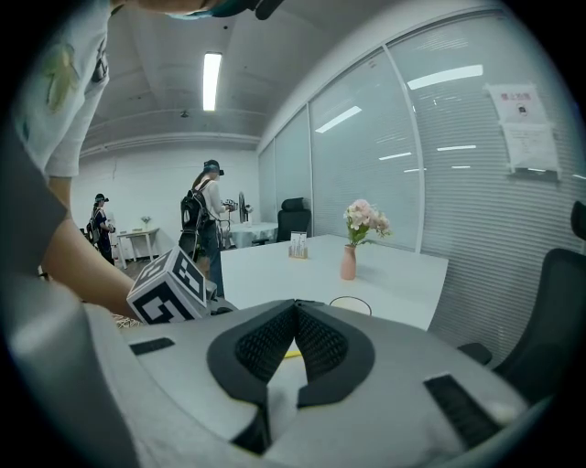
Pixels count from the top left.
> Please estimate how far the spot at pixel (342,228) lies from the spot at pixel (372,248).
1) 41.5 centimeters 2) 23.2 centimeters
1
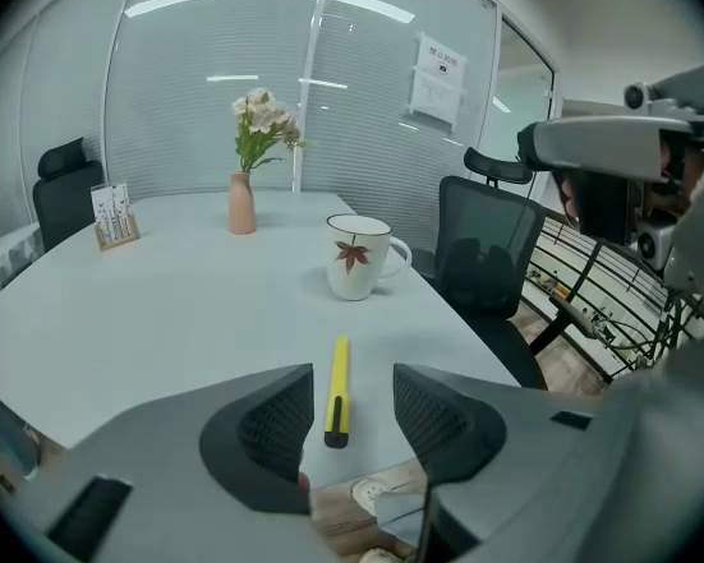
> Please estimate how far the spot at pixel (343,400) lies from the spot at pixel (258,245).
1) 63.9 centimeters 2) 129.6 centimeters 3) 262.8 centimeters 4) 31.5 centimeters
4
